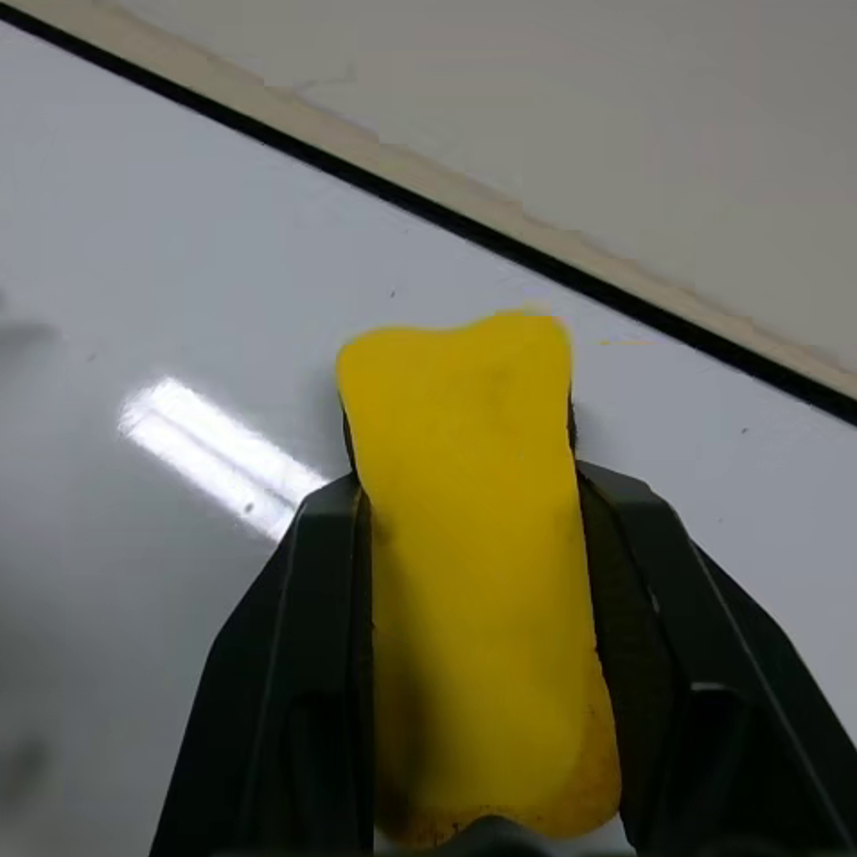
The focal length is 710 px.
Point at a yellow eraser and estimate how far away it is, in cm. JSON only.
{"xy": [493, 708], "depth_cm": 8.3}
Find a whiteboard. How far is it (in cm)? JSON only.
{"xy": [97, 423], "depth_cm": 12.3}
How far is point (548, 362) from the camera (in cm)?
10.3
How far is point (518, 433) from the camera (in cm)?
9.8
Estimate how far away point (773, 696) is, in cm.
6.1
